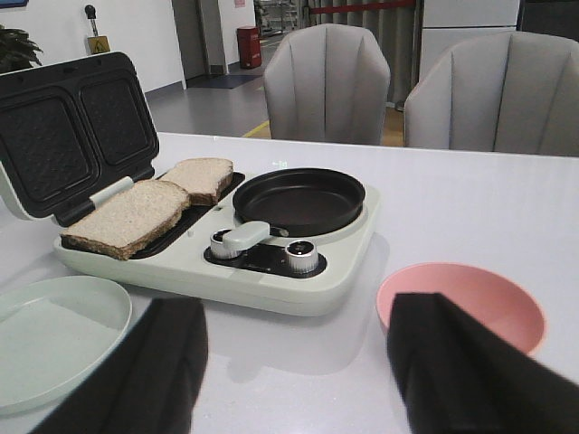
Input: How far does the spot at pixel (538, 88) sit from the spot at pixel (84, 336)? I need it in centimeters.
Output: Close to 120.2 centimeters.
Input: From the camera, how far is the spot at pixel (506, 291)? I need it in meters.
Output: 0.399 meters, roughly.
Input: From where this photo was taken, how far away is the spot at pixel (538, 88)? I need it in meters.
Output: 1.169 meters or so.
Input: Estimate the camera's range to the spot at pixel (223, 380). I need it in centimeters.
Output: It's 39.4 centimeters away.
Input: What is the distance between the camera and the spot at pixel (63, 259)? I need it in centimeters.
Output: 51.6 centimeters from the camera.
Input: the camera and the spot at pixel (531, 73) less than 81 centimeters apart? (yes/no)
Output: no
